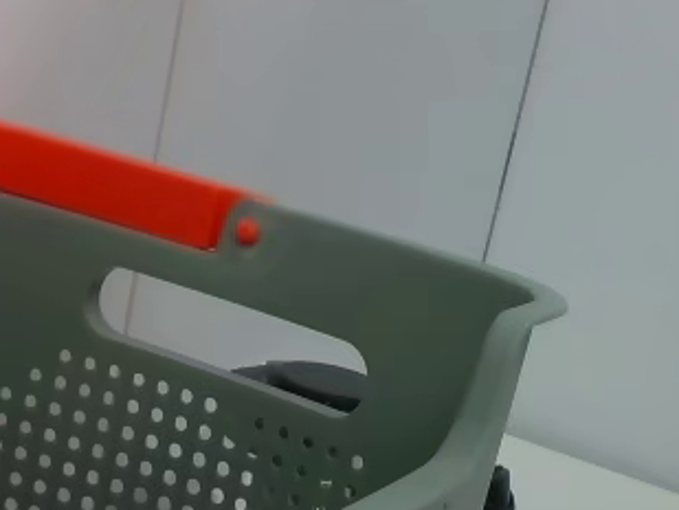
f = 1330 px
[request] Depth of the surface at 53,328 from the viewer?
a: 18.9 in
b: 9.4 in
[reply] a: 18.9 in
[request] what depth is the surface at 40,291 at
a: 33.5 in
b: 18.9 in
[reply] b: 18.9 in
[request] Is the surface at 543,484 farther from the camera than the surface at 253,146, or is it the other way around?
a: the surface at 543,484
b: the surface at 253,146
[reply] a: the surface at 543,484
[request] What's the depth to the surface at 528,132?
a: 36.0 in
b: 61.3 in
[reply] a: 36.0 in
